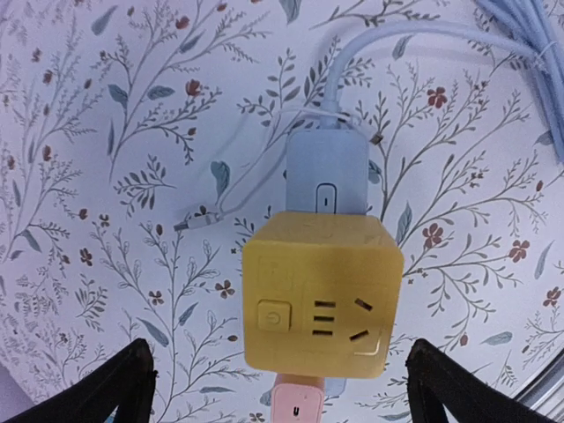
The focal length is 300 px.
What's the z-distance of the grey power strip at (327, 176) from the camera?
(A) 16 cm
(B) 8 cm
A
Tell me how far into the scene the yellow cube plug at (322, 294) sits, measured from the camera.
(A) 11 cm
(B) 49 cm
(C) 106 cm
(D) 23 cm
A
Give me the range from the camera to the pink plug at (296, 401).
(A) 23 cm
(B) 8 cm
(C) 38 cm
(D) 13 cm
D
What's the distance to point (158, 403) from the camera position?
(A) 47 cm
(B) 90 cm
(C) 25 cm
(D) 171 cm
C
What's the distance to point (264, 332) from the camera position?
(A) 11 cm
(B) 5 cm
A
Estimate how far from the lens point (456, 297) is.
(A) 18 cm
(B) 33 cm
A
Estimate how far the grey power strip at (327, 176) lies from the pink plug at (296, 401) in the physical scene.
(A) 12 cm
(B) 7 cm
A
